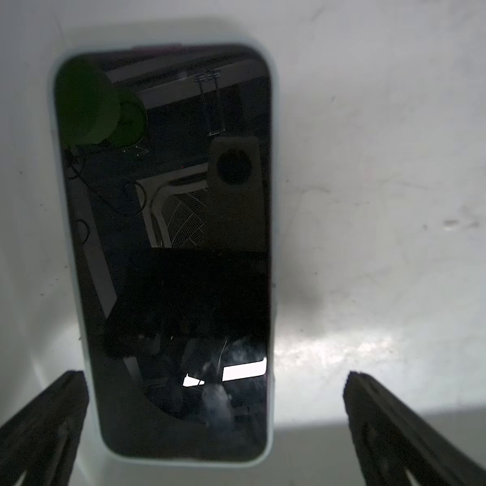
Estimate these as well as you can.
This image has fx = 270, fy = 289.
1. Work out how far left or right the phone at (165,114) is from the claw. (in centimetres)
1.8 centimeters left
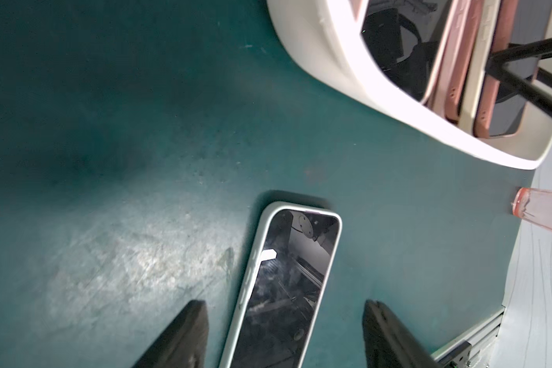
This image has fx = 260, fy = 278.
2. Work out how far left or right the phone at (297,237) is from the claw. (in centimetres)
0.7 centimeters right
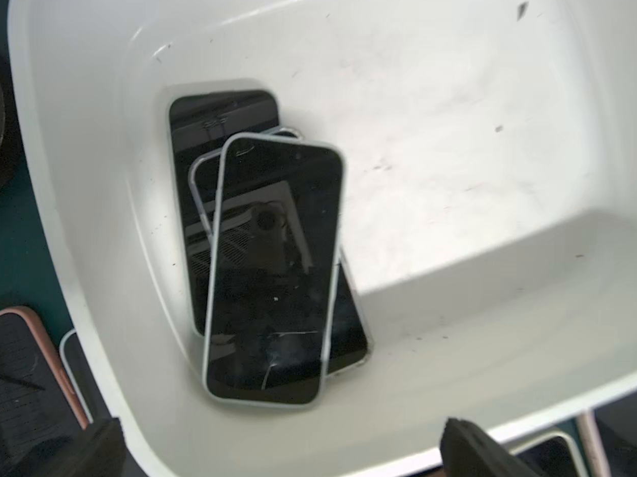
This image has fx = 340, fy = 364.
3. Work out how far left or right the phone at (274,260) is from the claw. (in centimetres)
0.6 centimeters left
